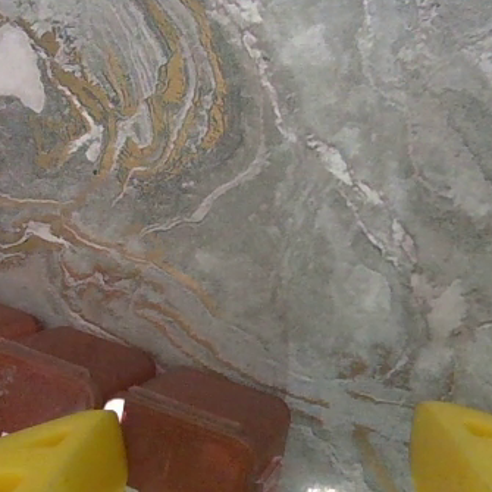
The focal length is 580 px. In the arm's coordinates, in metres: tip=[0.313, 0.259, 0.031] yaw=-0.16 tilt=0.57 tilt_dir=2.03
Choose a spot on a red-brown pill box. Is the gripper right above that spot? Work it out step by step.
Red-brown pill box: pixel (193, 451)
Going straight down, the gripper lands at: (268, 432)
Gap right in the image ≈ -0.012 m
Gap up in the image ≈ -0.003 m
Image right, in the arm's axes = (cos(yaw), sin(yaw)) = (cos(-0.16), sin(-0.16)) = (0.987, -0.159)
Image up, in the arm's axes = (-sin(yaw), cos(yaw)) = (0.159, 0.987)
Move = gap right * image right + gap up * image up = -0.012 * (0.987, -0.159) + (-0.003) * (0.159, 0.987) = (-0.012, -0.001) m
New position = tip + move = (0.313, 0.259) + (-0.012, -0.001) = (0.301, 0.258) m
Distance to move = sqrt((-0.012)^2 + (-0.001)^2) = 0.012 m
Lined up (within 0.02 m)? 0.012 < 0.02, so yes
